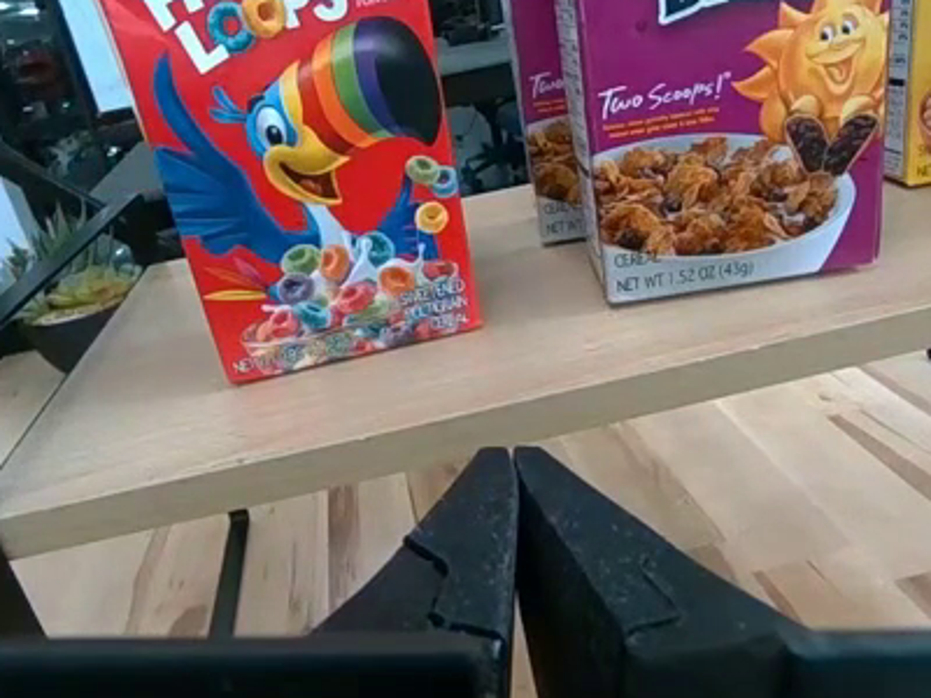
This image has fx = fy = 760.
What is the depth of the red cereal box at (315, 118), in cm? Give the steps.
True size ~ 7.1 cm
Endpoints: (157, 156), (438, 90)
Apparent size = sqrt((438 - 157)**2 + (156 - 90)**2) = 289 px
Distance from the camera = focal length * true size / apparent size = 760 * 7.1 / 289 = 18.7 cm
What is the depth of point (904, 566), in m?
0.300
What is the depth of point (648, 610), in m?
0.061
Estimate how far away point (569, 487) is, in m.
0.089
